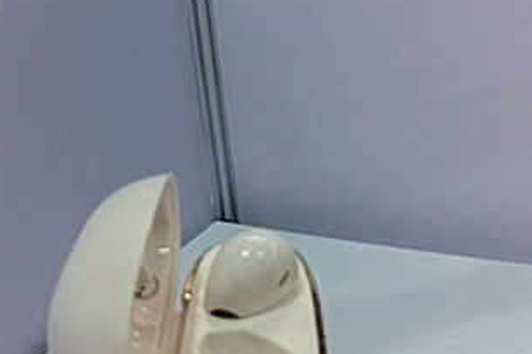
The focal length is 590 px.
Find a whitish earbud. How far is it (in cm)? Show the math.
Location: (254, 275)
Edges: (211, 273), (301, 273)
Apparent size = 301 - 211 = 90 px
Physical size: about 1.5 cm
Distance = focal length * physical size / apparent size = 590 * 1.5 / 90 = 9.8 cm
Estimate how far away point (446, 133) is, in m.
0.806
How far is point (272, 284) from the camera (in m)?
0.092
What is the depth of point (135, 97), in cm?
81.9
